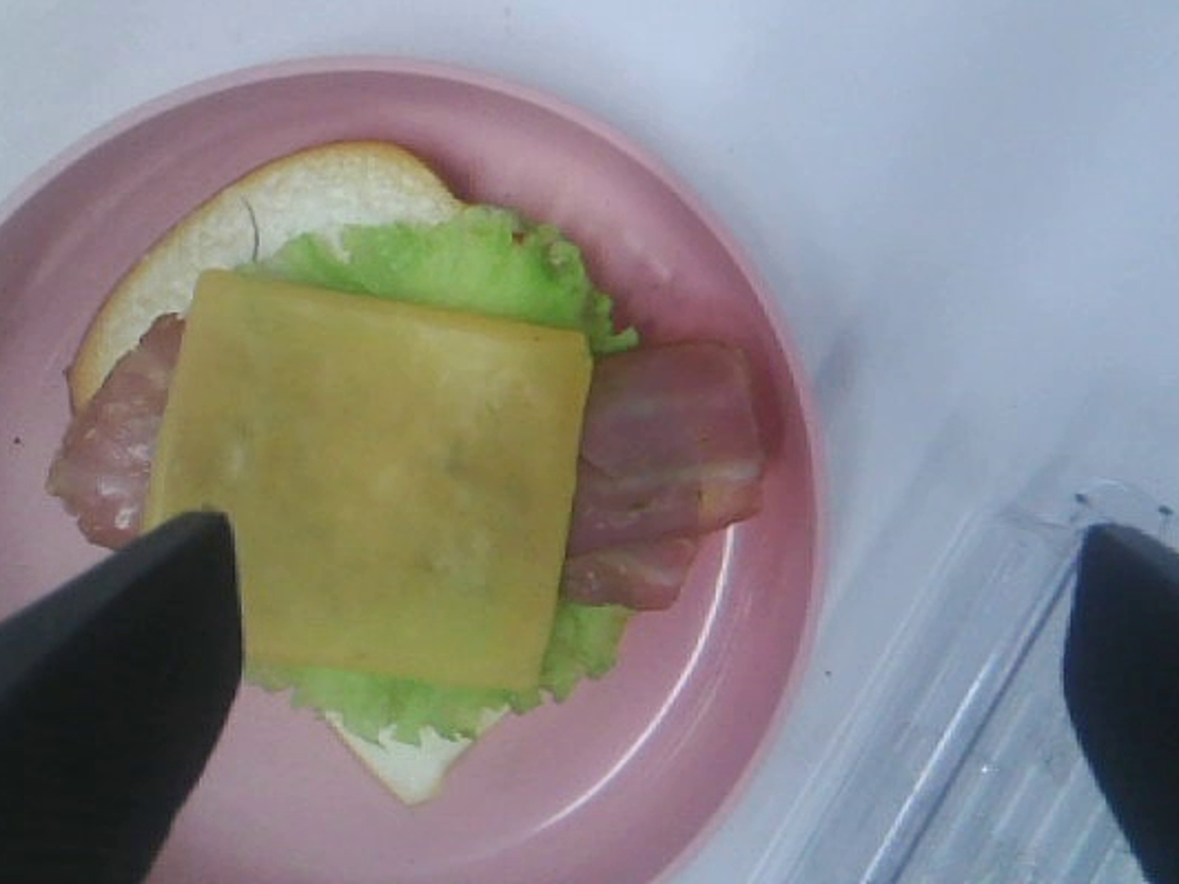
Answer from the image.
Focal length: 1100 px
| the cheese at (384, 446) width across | 8.6 centimeters. |
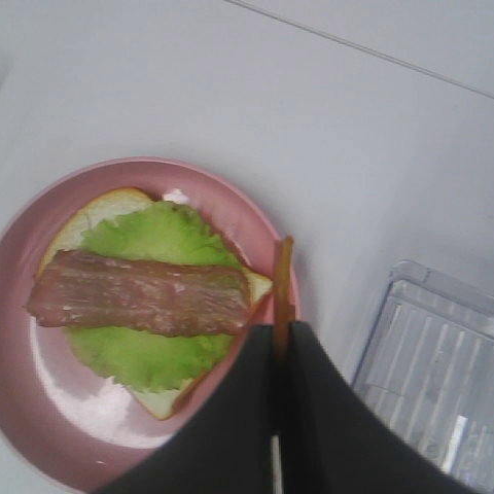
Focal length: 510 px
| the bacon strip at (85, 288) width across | 4.1 centimeters. |
